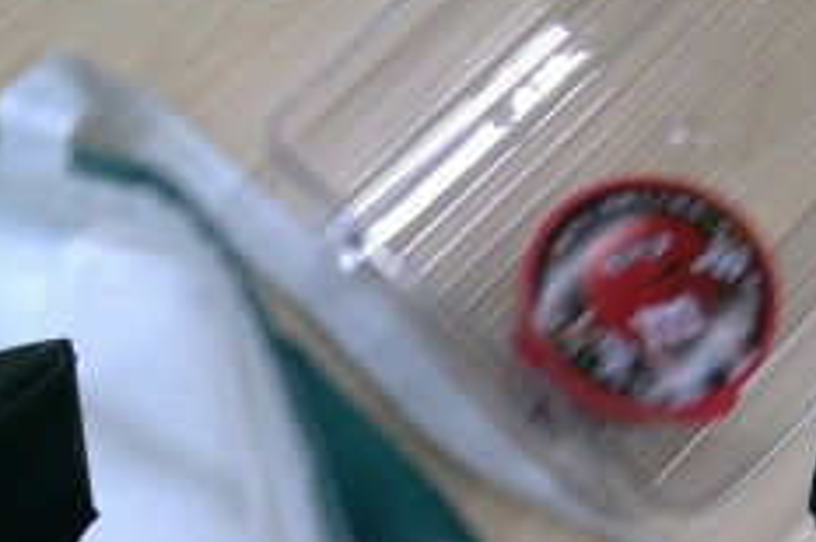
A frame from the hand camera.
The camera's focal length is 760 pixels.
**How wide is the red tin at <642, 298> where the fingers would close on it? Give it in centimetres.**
7.2 cm

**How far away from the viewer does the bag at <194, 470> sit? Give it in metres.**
0.239 m

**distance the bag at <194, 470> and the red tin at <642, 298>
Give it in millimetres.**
146 mm

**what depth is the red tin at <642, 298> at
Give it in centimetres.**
22.2 cm

